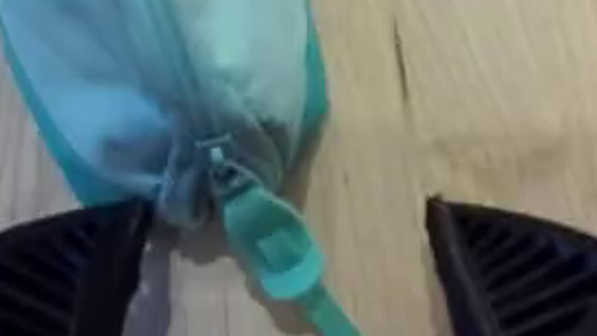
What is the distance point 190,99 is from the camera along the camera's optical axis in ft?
0.626

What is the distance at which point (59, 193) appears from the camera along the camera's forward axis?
0.766 ft

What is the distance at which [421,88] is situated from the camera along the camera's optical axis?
0.251 metres

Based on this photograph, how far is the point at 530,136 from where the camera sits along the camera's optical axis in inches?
9.66

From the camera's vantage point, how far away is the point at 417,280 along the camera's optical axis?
226mm

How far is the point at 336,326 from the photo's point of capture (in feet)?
0.705

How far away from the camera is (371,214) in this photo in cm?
23.4

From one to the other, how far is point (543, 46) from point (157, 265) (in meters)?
0.140

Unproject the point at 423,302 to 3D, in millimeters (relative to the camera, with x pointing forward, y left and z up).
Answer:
(224, -35, -37)

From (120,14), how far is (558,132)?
13.8 centimetres

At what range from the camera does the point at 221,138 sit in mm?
195

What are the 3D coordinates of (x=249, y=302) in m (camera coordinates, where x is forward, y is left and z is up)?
(0.223, 0.014, -0.037)

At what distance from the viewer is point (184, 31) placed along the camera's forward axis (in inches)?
7.35

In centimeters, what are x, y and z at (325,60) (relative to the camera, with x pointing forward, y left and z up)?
(25.4, -0.9, 3.5)
